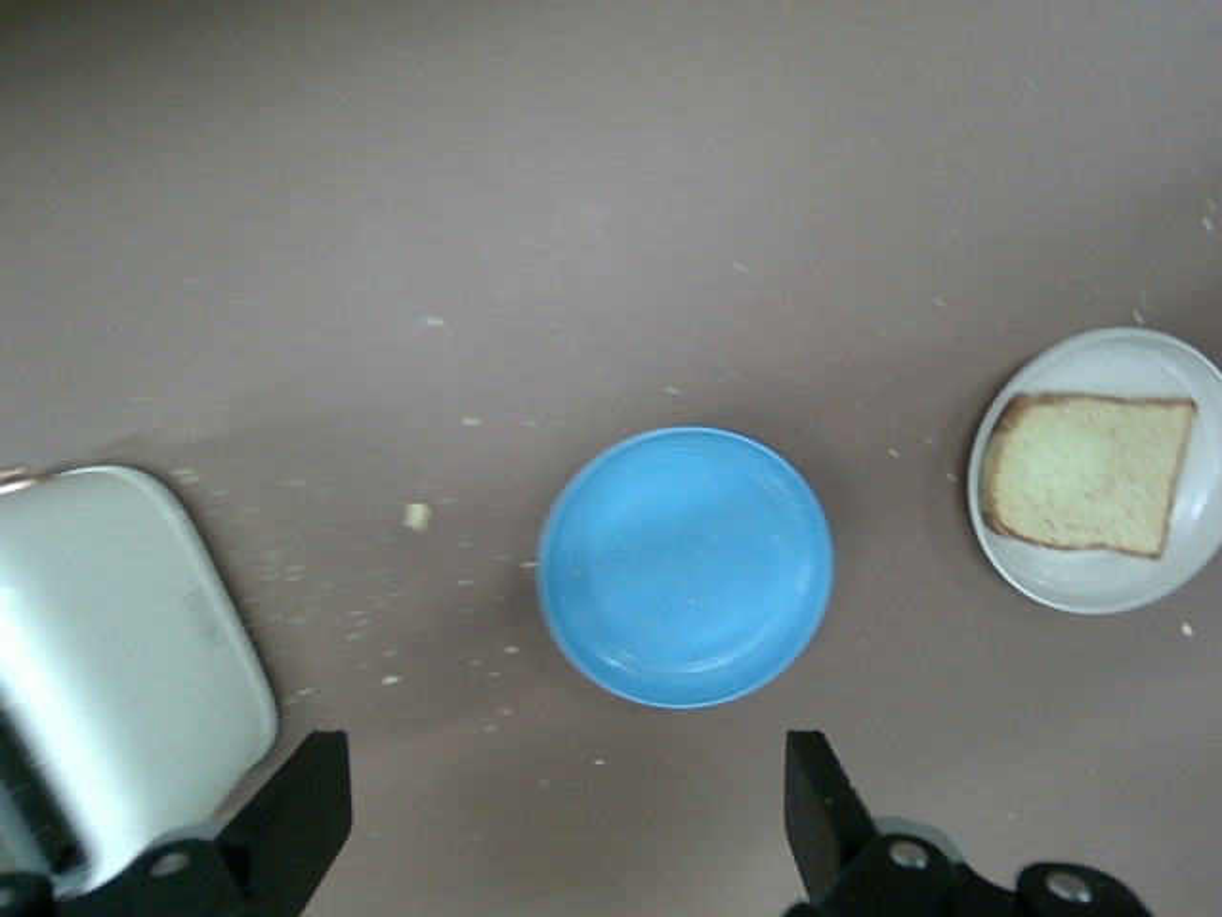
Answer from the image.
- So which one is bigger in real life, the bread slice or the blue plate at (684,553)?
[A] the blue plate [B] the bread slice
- A
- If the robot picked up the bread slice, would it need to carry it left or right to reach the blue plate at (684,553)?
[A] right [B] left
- B
